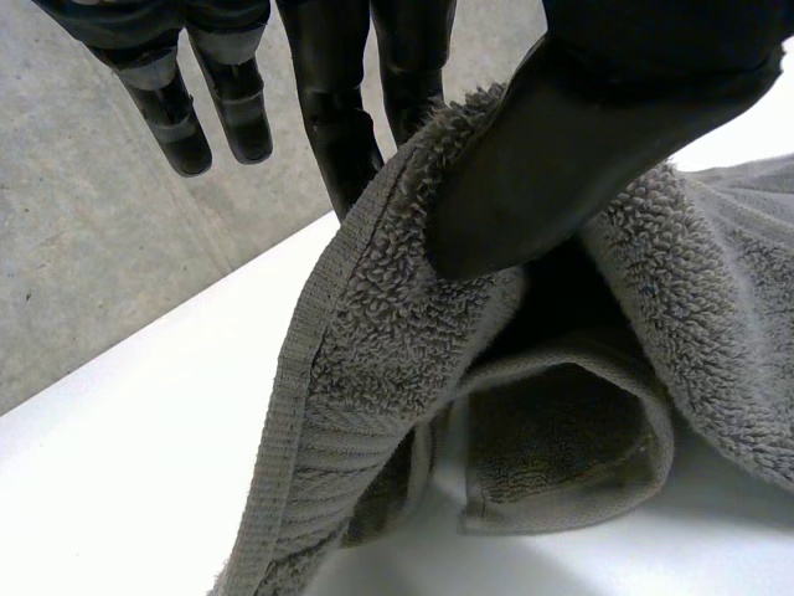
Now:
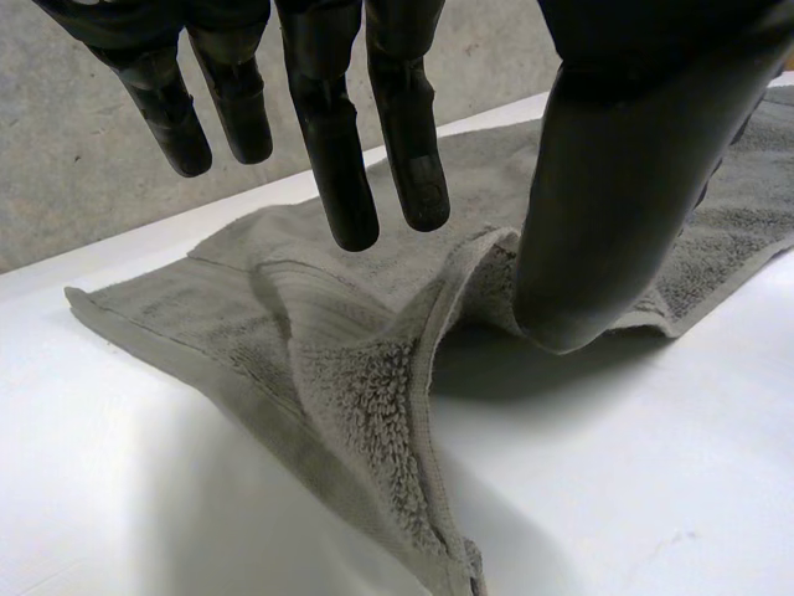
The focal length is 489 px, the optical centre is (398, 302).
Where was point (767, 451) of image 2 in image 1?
out of view
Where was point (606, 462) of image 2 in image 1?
out of view
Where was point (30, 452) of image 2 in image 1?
out of view
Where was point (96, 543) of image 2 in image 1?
out of view
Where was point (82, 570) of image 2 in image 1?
out of view
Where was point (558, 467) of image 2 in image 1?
out of view
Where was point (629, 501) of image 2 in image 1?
out of view
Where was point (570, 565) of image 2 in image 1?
out of view
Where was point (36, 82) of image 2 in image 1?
out of view
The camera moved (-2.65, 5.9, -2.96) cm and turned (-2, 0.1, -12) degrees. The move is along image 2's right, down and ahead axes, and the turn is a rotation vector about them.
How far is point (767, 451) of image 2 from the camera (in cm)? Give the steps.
In image 1: out of view, so can't triangulate
Depth ≈ 15.8 cm
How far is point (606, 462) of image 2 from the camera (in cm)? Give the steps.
In image 1: out of view, so can't triangulate
Depth ≈ 16.6 cm
